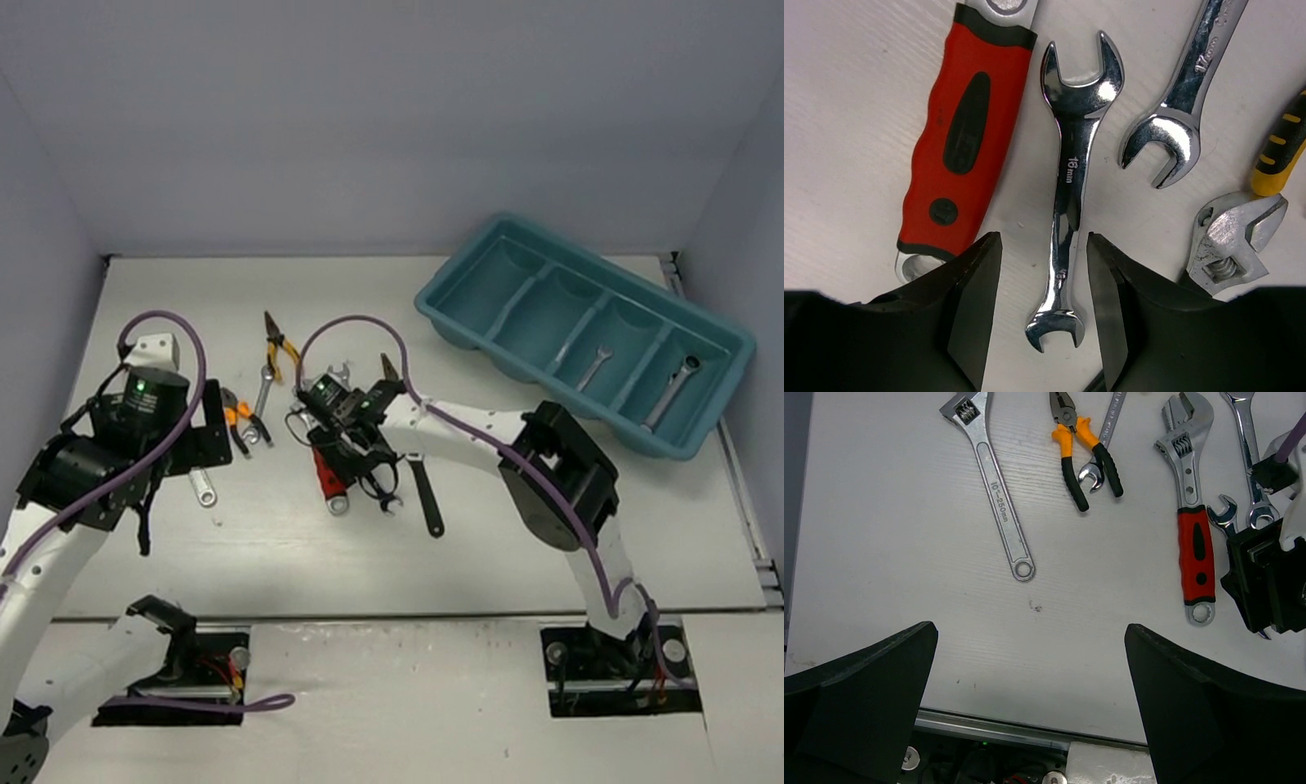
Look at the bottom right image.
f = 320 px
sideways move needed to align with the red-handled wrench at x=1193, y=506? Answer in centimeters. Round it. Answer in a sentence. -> Compared with the fingertips, the red-handled wrench at x=1193, y=506 sits off to the side by 17 cm right.
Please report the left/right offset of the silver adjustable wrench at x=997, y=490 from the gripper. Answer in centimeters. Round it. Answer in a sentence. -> I need to move sideways to line up with the silver adjustable wrench at x=997, y=490, and the move is 4 cm left.
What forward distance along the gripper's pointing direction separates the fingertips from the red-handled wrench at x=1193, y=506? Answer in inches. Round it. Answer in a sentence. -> Only counting the approach direction, the red-handled wrench at x=1193, y=506 is forward of the fingertip plane by 8 in.
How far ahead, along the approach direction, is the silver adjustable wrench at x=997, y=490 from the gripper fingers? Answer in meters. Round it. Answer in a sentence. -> To be level with the silver adjustable wrench at x=997, y=490, the gripper must still advance 0.23 m.
